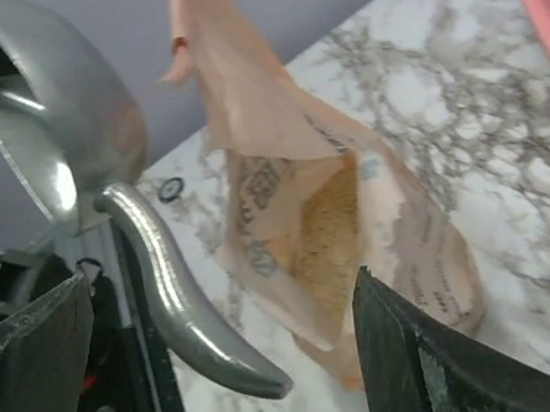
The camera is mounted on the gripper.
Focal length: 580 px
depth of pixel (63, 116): 7 in
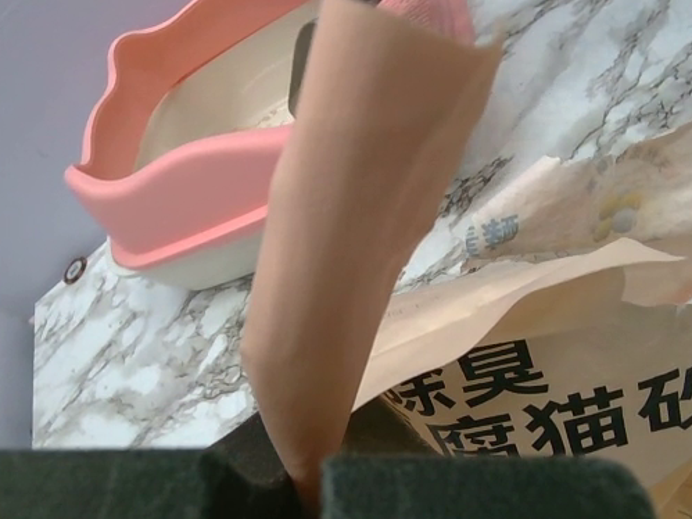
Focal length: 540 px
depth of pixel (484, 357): 5 in
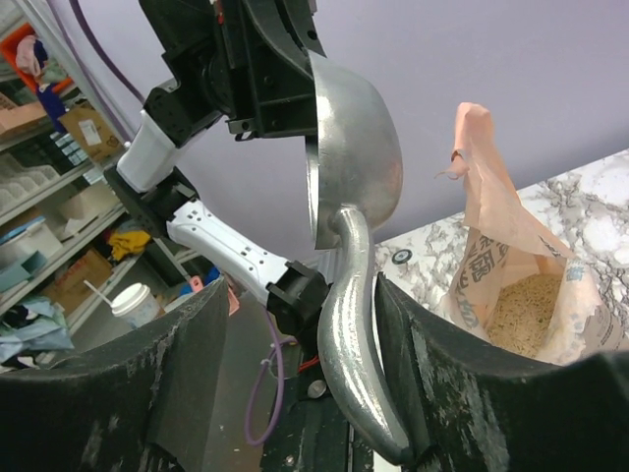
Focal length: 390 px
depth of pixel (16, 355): 69 in
